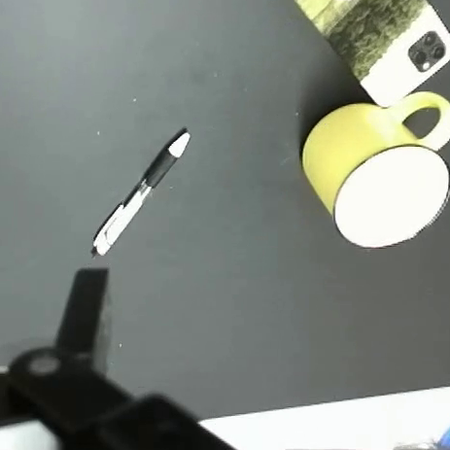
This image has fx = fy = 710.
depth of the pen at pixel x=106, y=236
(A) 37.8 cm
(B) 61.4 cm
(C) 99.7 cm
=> B
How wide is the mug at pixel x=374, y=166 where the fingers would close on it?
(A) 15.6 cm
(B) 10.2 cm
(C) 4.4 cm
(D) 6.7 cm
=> B
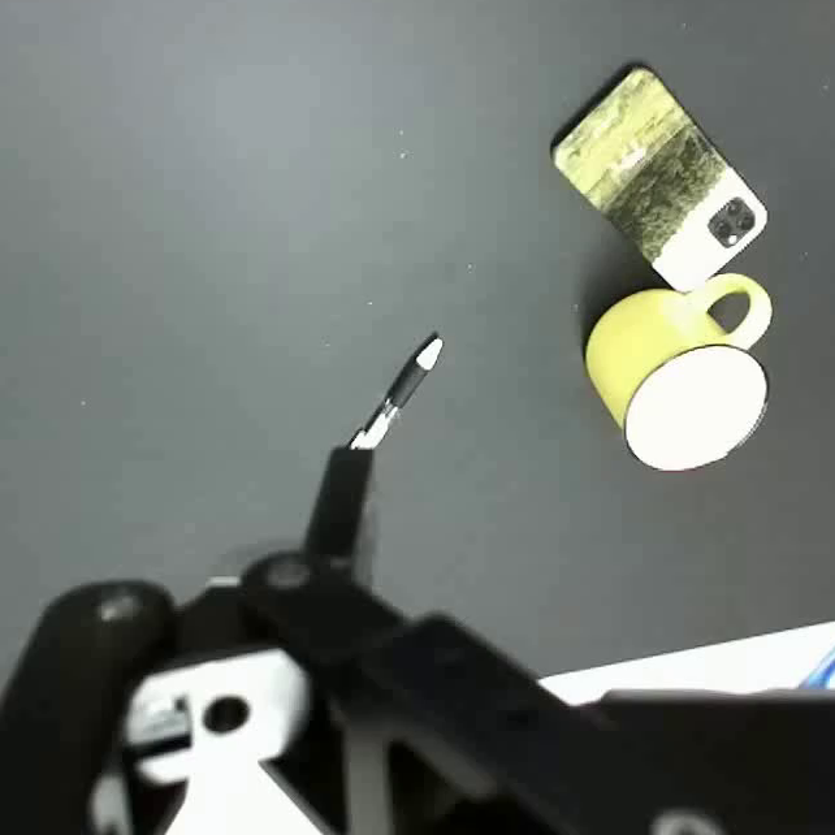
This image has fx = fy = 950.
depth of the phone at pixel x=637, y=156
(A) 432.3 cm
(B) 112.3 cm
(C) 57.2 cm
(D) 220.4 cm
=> C
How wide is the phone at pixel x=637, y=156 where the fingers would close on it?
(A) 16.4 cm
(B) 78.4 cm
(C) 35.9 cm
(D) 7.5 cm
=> D
